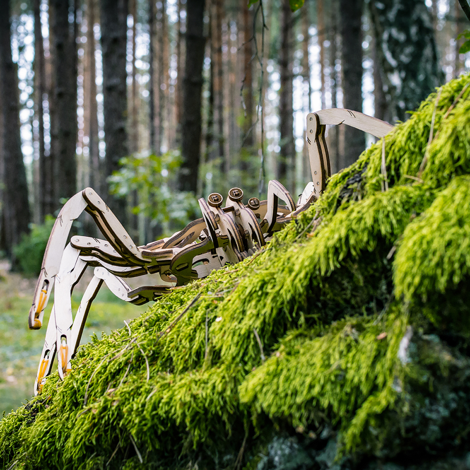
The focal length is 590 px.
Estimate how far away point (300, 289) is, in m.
0.326
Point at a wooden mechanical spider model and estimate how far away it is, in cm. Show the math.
Location: (167, 253)
Endpoints: (28, 317), (389, 128)
Span in the image = √((389 − 28)² + (317 − 128)²) = 407 px
Physical span ≈ 29.6 cm
Depth = focal length × physical span ÷ span in the image = 590 × 29.6 ÷ 407 = 42.9 cm
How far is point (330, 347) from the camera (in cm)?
31.0
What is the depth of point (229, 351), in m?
0.335
